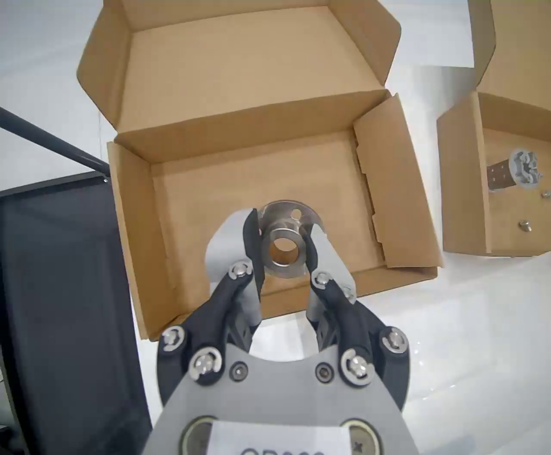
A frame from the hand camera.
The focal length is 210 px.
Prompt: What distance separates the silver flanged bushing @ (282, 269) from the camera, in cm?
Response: 13.2

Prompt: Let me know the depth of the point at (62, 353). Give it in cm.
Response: 46.8

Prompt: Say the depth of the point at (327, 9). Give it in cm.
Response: 28.4

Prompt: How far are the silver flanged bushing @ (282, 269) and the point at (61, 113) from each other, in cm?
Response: 123.3

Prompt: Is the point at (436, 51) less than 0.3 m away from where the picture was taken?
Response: no

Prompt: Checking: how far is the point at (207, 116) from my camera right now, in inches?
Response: 8.6

